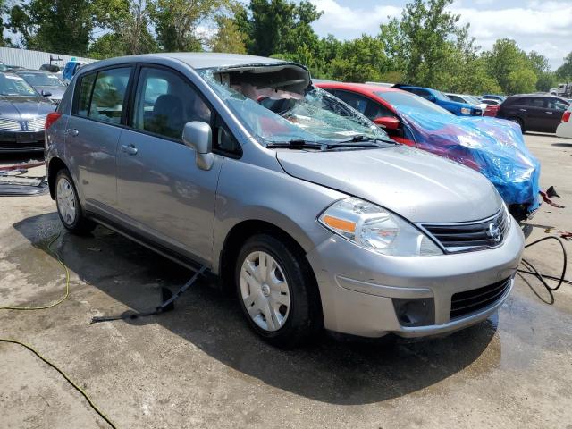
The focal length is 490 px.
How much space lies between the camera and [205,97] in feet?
10.8

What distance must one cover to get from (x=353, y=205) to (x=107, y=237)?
10.7ft

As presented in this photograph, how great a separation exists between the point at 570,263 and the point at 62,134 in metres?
5.16

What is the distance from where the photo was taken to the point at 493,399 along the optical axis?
2619 mm

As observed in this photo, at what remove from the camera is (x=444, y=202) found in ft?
8.88

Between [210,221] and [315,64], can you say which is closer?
[210,221]

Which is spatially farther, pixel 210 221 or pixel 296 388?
pixel 210 221

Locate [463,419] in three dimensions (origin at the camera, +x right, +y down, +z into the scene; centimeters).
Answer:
(89, 103, 244)

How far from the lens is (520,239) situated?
3.14 metres

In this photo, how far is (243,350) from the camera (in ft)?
9.70

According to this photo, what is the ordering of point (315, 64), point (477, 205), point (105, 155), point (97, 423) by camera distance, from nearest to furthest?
1. point (97, 423)
2. point (477, 205)
3. point (105, 155)
4. point (315, 64)

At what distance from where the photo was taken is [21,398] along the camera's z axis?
8.14 feet

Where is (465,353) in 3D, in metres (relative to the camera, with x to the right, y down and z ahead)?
(1.12, 0.87, 3.06)

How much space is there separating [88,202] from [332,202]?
2.76m

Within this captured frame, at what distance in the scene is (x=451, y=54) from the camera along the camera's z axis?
34.2 m

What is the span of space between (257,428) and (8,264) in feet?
9.80

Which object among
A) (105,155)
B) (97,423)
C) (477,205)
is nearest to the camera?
(97,423)

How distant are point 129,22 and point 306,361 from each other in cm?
4055

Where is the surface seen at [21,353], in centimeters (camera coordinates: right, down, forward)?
(-156, 82, 287)

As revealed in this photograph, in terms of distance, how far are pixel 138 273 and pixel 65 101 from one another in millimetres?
1987

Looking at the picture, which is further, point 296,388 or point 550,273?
point 550,273

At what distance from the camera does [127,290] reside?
12.3 feet

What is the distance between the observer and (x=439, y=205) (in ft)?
8.76
